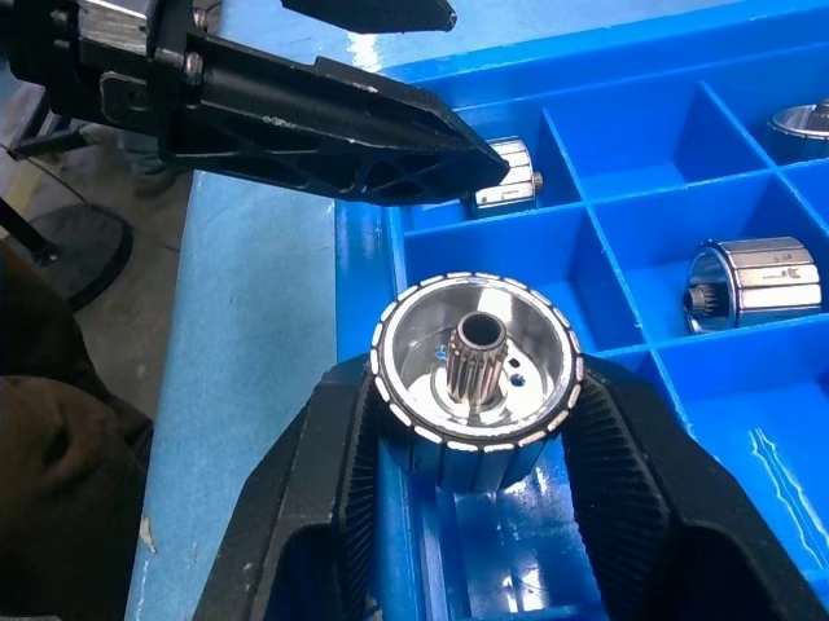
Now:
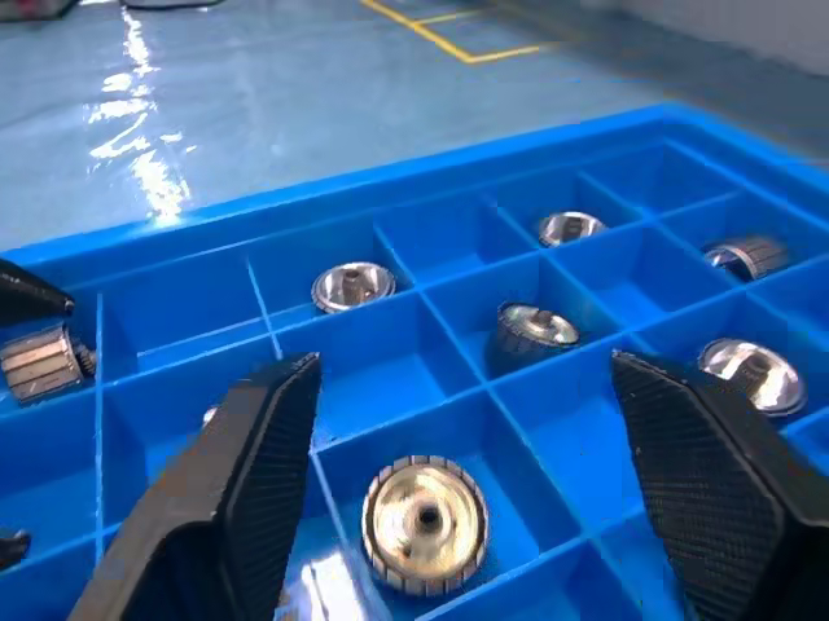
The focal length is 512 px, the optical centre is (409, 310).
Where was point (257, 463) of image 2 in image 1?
on the gripper
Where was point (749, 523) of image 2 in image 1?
on the gripper
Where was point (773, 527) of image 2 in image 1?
on the gripper
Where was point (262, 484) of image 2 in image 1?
on the gripper
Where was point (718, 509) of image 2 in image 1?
on the gripper
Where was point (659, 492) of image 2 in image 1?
on the gripper
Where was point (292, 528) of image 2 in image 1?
on the gripper
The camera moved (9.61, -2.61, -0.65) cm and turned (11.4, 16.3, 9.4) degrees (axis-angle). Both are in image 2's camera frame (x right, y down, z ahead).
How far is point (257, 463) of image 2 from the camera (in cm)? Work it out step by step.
Match in image 1: it moves with the camera, so can't triangulate
Depth by eye ≈ 6.7 cm
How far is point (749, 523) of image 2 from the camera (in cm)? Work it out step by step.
Match in image 1: it moves with the camera, so can't triangulate
Depth by eye ≈ 6.3 cm
